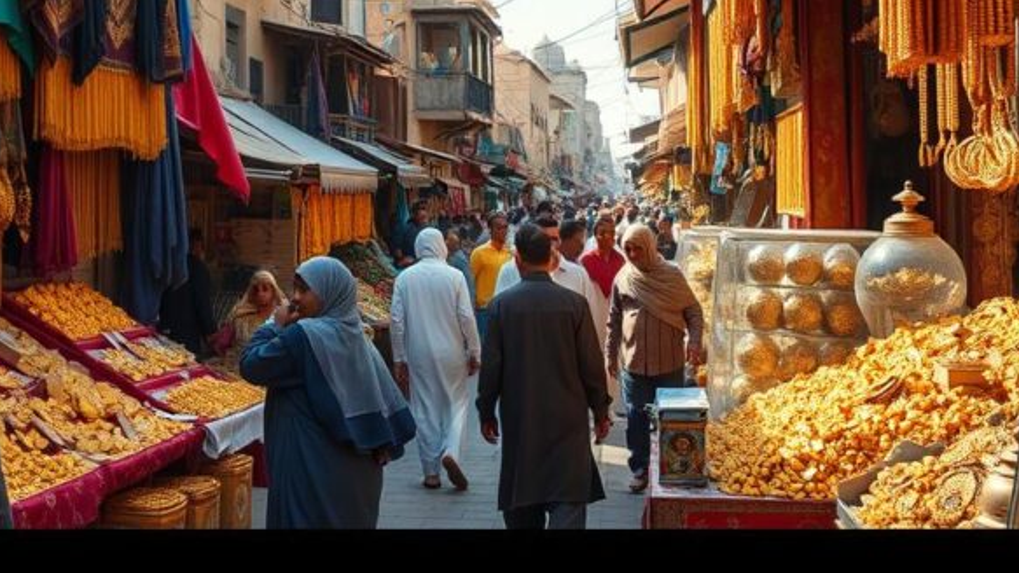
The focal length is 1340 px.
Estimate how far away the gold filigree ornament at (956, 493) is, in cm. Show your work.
Endpoints: (956, 468), (956, 527)
Actual size ≈ 18.6 cm
Size in pixels = 527 - 468 = 59 px
Distance = focal length * actual size / size in pixels = 1340 * 18.6 / 59 = 422.4 cm
